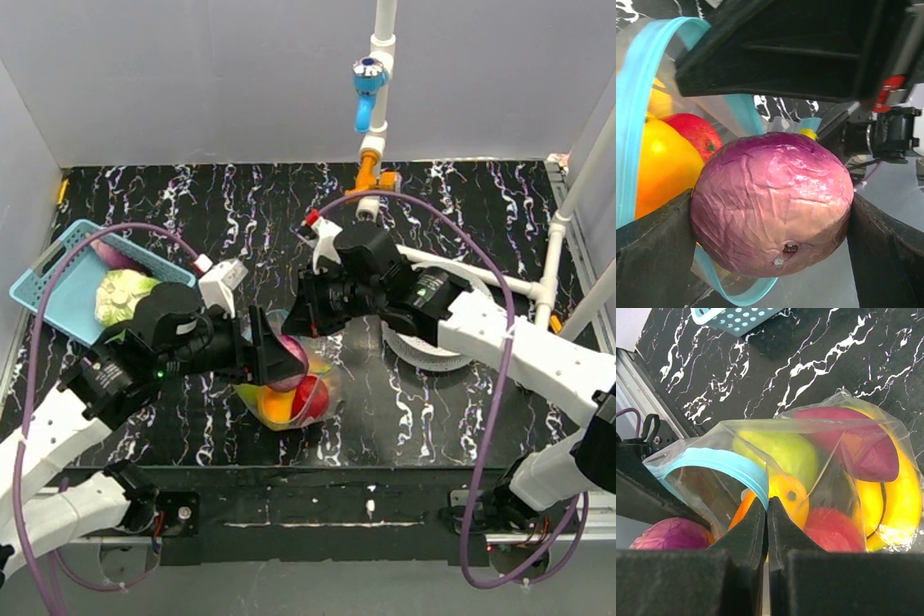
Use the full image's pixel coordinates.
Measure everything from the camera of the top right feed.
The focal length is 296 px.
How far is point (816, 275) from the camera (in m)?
0.519
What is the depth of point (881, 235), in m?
0.093
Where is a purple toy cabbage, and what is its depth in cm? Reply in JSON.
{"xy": [771, 202], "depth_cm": 10.7}
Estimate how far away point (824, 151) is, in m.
0.128
